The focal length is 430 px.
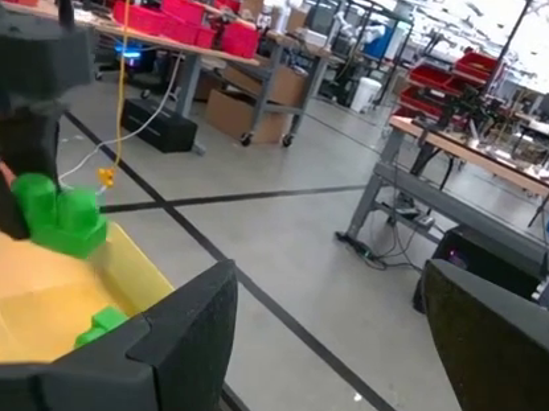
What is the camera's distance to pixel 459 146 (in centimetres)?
210.2

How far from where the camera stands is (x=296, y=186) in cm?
323.6

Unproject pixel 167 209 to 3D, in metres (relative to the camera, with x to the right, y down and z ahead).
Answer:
(-0.577, 0.021, 2.331)

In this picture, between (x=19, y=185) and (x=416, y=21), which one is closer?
(x=19, y=185)

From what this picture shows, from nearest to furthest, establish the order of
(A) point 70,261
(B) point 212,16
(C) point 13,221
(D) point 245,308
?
1. (C) point 13,221
2. (A) point 70,261
3. (D) point 245,308
4. (B) point 212,16

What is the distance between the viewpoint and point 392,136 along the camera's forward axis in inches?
97.04

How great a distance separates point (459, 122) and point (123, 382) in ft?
8.34

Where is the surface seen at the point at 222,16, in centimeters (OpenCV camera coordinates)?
(-34.7, -127.8, 288.8)

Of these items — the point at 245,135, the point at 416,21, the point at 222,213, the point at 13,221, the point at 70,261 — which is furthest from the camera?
the point at 416,21

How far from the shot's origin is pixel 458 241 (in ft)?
6.63

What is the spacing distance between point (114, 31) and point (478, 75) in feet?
9.94

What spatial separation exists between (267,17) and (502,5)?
2.42m

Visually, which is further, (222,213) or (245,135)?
(245,135)

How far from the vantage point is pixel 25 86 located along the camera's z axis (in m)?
0.23

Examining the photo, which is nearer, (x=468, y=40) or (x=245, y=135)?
(x=245, y=135)

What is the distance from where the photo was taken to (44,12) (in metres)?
2.13

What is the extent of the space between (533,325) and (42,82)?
0.25 metres

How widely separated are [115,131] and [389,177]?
1.92m

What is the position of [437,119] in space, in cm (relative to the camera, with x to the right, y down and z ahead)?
(91.6, -48.4, 237.3)

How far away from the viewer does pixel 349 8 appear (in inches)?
181.84

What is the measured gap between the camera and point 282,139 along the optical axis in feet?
13.01

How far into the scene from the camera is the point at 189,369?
0.07 metres

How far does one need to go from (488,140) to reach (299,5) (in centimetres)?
193.1
